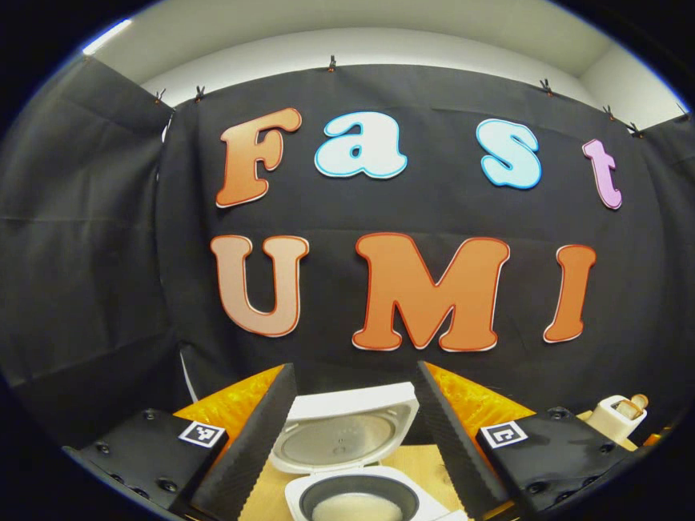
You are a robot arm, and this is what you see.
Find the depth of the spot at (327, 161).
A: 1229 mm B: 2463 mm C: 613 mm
C: 613 mm
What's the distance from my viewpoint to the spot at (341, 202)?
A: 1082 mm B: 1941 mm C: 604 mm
C: 604 mm
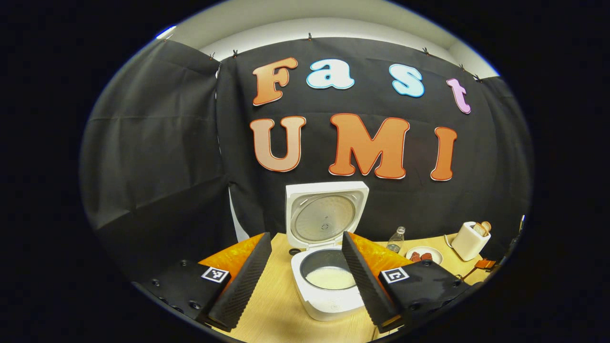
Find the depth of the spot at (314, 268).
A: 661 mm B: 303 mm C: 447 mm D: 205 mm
C: 447 mm
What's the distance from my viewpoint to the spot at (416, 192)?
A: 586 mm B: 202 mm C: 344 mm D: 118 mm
A: 586 mm
